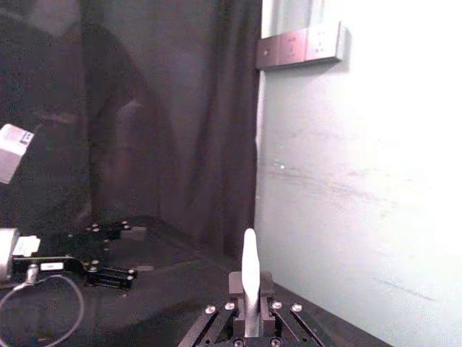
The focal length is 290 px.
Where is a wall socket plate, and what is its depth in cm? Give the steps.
Position in the image: (316, 43)
Edge pixels: (299, 30), (303, 65)
Size in pixels = sqrt((303 - 299)^2 + (65 - 30)^2) = 35 px
Actual size: about 9.3 cm
Distance = focal length * actual size / size in pixels = 290 * 9.3 / 35 = 77.1 cm
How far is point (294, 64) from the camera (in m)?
0.804
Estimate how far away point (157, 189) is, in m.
0.883
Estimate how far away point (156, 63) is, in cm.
80.1
